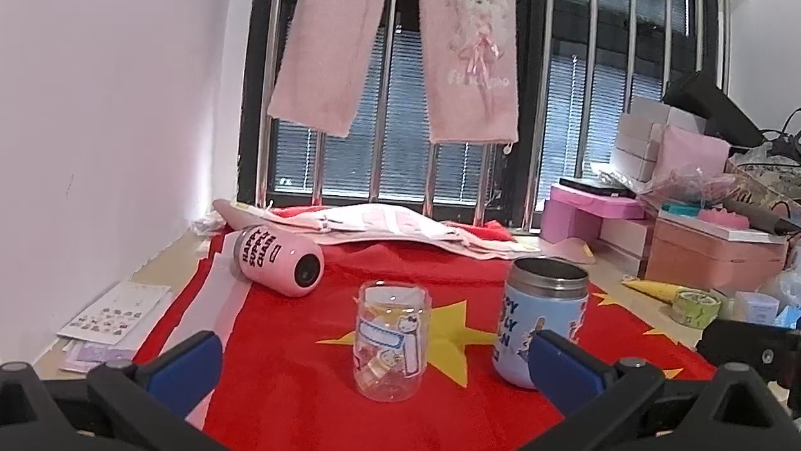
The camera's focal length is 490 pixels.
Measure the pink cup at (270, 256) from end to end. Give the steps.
Actual size ≈ 13.0 cm
Edges: (235, 245), (322, 274)
Apparent size = √((322 − 235)² + (274 − 245)²) = 92 px
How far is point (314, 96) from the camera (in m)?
0.98
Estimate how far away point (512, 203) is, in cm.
122.2
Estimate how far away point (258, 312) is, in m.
0.58
